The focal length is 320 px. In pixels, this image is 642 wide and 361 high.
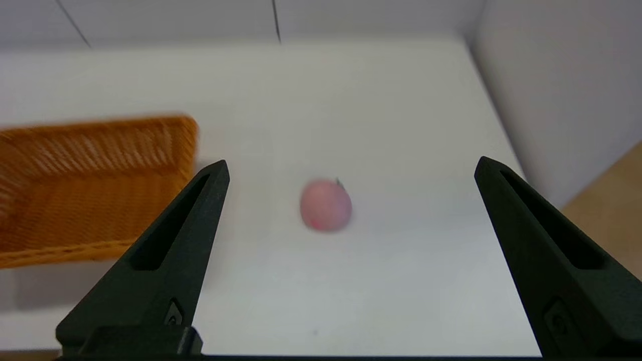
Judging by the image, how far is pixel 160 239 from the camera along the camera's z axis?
0.287 ft

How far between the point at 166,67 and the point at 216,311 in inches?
18.86

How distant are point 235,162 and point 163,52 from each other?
1.119 ft

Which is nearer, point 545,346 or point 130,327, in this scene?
point 130,327

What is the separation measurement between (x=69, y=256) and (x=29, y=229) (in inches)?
5.98

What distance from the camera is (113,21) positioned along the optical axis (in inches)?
24.20

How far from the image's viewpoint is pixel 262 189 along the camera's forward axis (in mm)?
446

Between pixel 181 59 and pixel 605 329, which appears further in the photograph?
pixel 181 59

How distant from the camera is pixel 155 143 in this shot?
0.420m

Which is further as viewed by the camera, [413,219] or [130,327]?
[413,219]

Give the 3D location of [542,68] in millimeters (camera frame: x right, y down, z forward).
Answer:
(297, -153, 431)

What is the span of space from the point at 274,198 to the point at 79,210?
0.254 m

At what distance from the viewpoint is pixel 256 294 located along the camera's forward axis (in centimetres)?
36.4

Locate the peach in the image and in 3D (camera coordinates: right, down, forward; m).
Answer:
(326,205), at (0.005, 0.027, 0.378)

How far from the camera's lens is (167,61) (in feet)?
2.046

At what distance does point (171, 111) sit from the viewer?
54.2 cm

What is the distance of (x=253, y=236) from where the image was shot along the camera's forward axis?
16.00 inches

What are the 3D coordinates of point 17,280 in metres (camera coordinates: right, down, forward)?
(-0.357, 0.115, 0.380)
